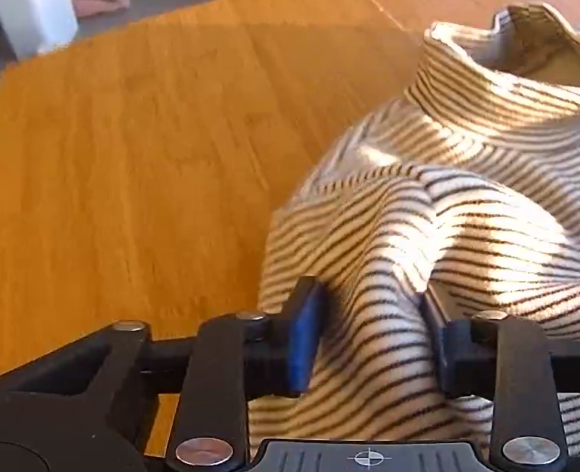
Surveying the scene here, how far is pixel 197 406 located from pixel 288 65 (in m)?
0.253

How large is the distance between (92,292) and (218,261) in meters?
0.055

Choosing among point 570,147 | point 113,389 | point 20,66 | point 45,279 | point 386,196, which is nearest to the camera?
point 113,389

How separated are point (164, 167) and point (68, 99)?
103mm

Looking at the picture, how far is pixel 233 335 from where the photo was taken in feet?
0.314

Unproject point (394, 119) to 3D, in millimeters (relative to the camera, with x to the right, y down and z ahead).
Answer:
(36, -40, 189)

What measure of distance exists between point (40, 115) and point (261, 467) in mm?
298

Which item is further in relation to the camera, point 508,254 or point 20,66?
point 20,66

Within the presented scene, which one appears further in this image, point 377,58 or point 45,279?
point 377,58

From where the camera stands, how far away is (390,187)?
0.148 metres

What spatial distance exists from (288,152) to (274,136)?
0.013 m

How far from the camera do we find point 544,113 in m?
0.185

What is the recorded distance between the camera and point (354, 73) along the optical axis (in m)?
0.286

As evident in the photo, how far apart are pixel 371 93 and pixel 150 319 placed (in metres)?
0.156

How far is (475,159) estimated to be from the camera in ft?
0.591

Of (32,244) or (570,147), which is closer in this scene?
(570,147)

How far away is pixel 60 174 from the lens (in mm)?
268

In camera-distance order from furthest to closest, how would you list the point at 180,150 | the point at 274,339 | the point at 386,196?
the point at 180,150 > the point at 386,196 > the point at 274,339

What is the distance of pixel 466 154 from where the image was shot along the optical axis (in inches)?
7.09

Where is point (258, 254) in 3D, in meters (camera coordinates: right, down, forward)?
(-0.012, 0.007, 0.218)

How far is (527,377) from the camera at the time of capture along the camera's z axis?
0.080 metres

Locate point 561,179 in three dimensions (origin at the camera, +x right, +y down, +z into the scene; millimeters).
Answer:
(96, -18, 181)

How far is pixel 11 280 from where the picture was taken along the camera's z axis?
0.225m
